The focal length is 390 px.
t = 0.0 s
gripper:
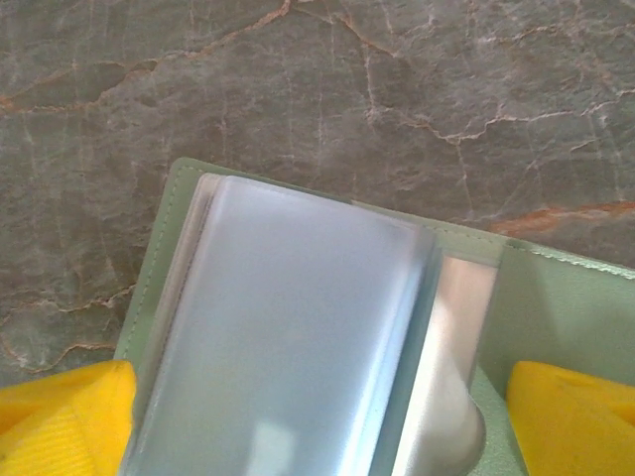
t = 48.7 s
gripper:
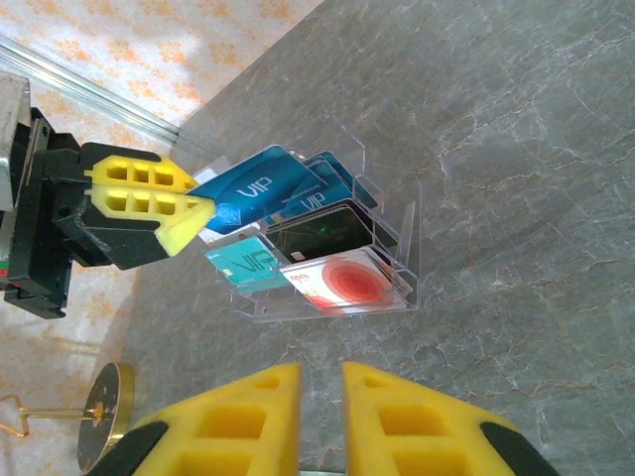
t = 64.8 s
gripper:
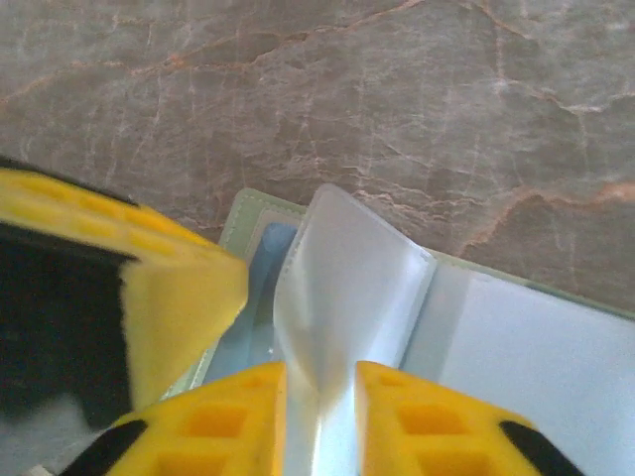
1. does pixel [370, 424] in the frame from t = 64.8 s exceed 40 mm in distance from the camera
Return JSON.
{"estimate": true}
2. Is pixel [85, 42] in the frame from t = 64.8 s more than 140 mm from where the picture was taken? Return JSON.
{"estimate": true}
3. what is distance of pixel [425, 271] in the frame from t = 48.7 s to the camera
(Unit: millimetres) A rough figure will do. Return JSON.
{"estimate_mm": 274}
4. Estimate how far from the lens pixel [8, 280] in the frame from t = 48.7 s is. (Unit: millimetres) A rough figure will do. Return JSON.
{"estimate_mm": 174}
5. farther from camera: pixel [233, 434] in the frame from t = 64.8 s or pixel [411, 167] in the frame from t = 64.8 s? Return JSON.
{"estimate": "pixel [411, 167] in the frame from t = 64.8 s"}
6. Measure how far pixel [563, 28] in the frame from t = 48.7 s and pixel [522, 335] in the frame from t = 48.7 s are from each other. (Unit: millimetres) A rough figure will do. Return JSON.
{"estimate_mm": 205}
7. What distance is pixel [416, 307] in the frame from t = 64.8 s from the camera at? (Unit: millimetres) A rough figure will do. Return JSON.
{"estimate_mm": 121}
